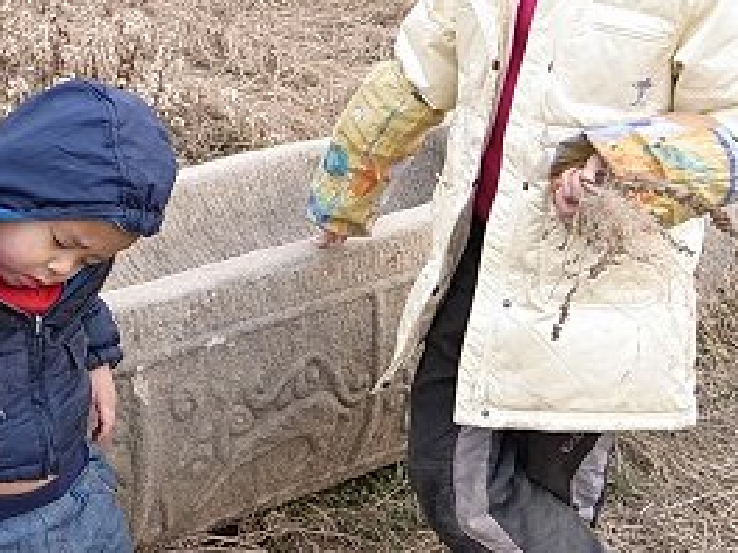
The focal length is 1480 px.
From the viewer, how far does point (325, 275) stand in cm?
258

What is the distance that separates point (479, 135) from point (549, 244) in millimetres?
201

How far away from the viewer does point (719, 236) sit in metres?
3.86

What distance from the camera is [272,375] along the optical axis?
99.8 inches

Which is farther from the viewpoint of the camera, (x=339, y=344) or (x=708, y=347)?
(x=708, y=347)

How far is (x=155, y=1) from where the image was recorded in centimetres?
542

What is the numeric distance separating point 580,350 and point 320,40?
11.2 feet

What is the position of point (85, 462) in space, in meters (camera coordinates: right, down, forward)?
(-0.41, 0.27, 2.10)

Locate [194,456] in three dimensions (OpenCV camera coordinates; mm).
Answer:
(-292, 302, 2467)

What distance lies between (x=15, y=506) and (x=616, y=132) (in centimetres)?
94

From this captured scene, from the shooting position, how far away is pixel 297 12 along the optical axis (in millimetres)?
5660

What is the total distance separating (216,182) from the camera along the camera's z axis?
10.1 ft

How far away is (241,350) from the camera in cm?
246

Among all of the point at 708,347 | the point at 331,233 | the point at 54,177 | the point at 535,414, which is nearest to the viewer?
the point at 54,177

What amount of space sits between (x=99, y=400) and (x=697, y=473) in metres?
1.56

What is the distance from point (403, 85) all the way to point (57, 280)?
0.76 meters

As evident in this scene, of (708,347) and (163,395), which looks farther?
(708,347)

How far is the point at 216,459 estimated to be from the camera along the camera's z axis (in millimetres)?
2514

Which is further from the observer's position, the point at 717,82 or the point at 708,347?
the point at 708,347

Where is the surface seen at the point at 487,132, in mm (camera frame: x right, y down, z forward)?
(171, -210, 2181)

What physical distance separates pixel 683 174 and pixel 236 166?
53.4 inches

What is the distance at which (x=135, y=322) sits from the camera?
2292mm

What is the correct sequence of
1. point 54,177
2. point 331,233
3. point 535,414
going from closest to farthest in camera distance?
point 54,177 < point 535,414 < point 331,233
